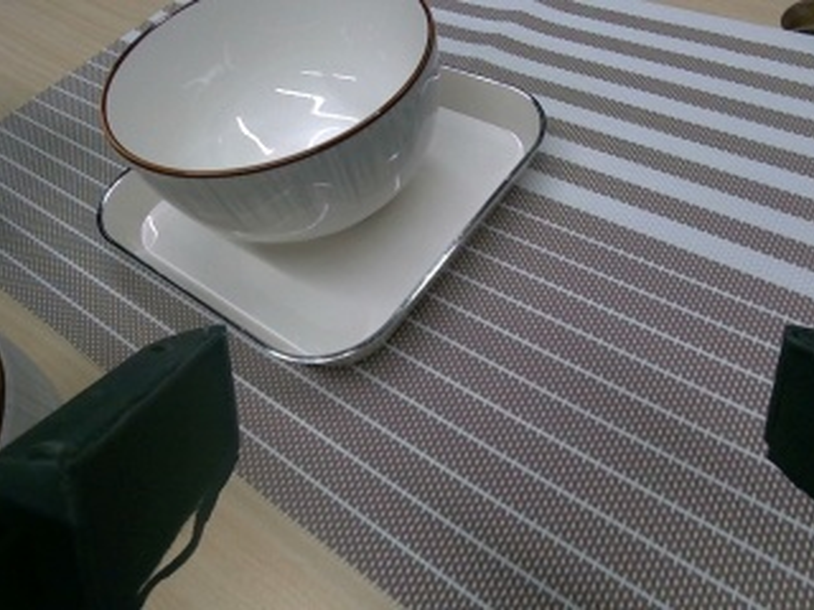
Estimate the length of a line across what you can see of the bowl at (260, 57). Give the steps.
Real size ~ 10.7 cm
Opposite edges: (103, 120), (431, 120)
Size in the image = 431 - 103 = 328 px
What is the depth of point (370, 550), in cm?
16.2
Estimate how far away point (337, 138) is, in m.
0.16
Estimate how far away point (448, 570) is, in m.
0.16
